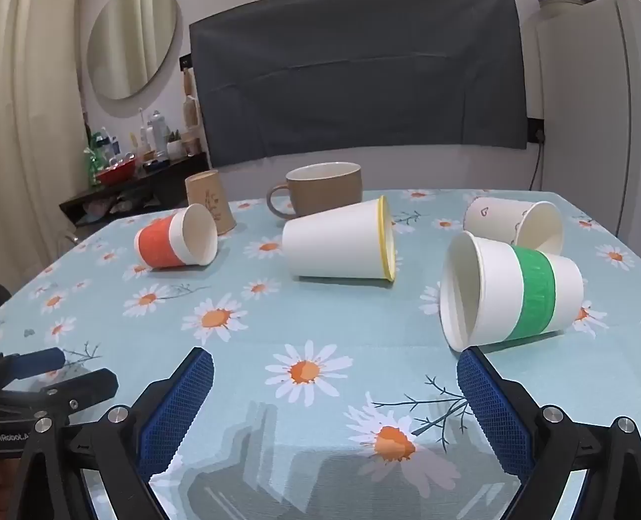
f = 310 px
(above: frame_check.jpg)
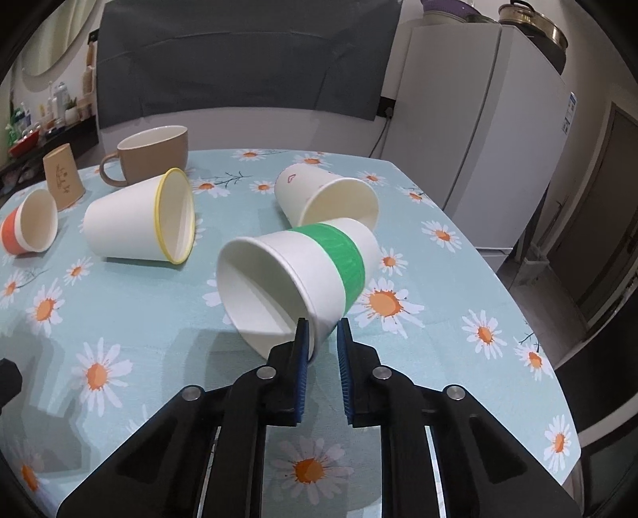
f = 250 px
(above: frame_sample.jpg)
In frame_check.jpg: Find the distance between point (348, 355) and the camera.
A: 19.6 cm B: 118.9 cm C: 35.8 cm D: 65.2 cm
A
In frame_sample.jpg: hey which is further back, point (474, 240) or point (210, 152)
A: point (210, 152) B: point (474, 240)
B
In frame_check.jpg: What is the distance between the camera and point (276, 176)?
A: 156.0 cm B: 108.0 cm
B
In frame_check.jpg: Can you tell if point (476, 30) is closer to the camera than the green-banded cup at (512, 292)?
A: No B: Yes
A
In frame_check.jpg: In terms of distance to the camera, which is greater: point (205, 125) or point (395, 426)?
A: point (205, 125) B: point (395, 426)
A
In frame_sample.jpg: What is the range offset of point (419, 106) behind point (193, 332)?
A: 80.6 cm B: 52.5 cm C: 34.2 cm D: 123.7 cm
B
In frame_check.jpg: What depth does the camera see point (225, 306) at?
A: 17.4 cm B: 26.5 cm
B
